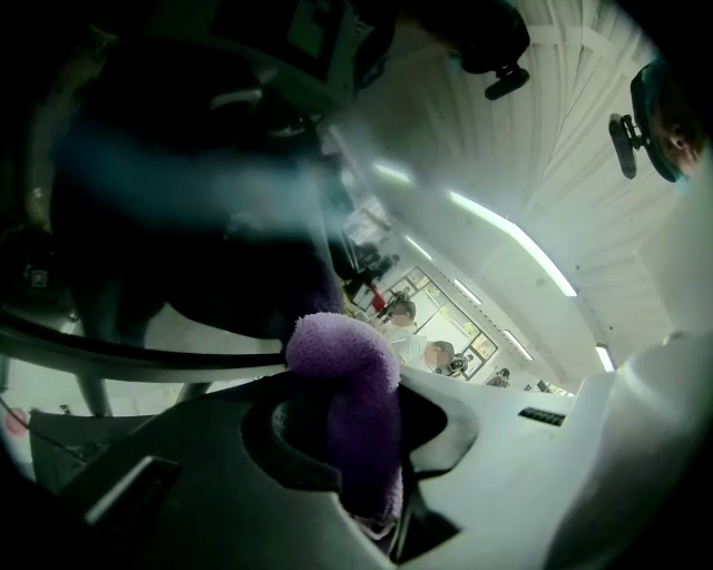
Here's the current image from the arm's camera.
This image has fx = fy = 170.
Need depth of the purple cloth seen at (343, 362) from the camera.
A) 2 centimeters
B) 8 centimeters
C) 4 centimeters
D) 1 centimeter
B
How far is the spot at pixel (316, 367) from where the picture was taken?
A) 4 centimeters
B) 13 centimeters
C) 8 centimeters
C
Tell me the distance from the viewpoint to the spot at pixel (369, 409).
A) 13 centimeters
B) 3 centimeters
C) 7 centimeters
C
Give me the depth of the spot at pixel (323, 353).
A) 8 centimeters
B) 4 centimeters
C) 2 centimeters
A
